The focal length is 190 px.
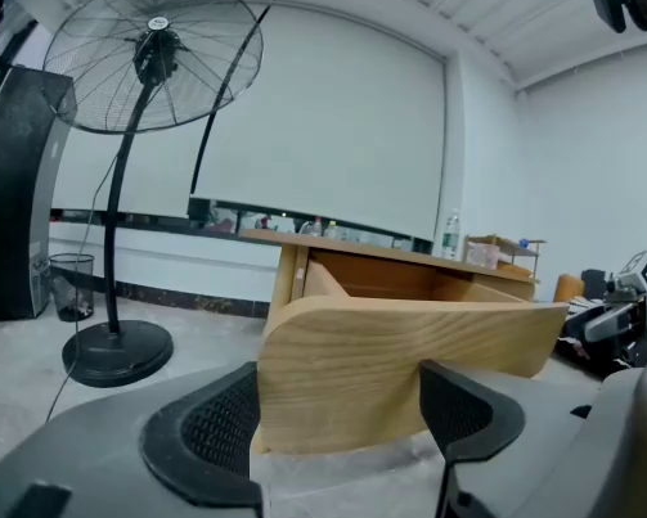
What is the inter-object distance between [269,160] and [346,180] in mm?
507

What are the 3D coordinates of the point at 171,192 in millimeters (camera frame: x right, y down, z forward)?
(-947, -422, 1031)

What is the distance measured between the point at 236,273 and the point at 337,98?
1.34 meters

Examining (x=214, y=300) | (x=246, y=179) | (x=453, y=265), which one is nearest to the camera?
(x=453, y=265)

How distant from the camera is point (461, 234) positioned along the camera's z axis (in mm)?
1224

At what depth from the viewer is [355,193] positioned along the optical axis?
49.45 inches

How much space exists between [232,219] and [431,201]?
1.47 metres

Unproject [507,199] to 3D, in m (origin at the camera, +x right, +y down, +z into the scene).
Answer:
(1.653, -0.566, 1.309)

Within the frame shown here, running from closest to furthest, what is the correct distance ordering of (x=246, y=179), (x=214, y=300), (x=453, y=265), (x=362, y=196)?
(x=453, y=265) → (x=214, y=300) → (x=246, y=179) → (x=362, y=196)

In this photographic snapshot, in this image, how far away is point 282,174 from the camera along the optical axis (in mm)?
1156

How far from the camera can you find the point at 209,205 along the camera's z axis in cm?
114.3

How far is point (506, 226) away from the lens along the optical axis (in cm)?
132.9

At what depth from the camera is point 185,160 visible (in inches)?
40.40

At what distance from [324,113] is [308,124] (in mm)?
146

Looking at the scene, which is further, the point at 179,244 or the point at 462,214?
the point at 462,214

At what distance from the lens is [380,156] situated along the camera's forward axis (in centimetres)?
126.3

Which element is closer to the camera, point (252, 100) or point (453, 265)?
point (453, 265)

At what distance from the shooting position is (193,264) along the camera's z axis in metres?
0.94

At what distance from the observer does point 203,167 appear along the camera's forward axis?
1058 millimetres

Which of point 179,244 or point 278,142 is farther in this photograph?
point 278,142

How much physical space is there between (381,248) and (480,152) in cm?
173.4

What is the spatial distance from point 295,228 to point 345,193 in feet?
1.33

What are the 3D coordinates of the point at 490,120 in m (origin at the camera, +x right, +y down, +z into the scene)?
(1.498, -1.313, 1.210)
